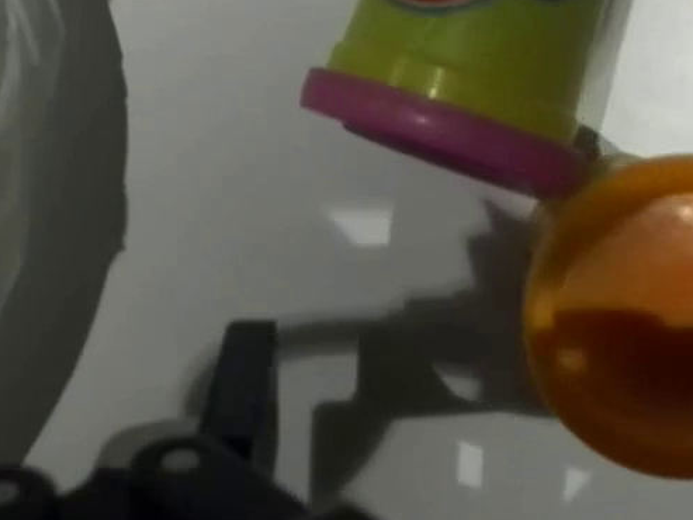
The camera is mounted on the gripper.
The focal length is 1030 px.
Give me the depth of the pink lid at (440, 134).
It's roughly 158 millimetres from the lens.
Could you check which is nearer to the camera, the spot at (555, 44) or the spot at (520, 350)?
That's the spot at (555, 44).
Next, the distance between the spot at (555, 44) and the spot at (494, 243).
Estimated: 64 millimetres.
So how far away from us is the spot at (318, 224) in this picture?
About 218 millimetres from the camera.
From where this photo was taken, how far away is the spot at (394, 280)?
About 220 millimetres from the camera.
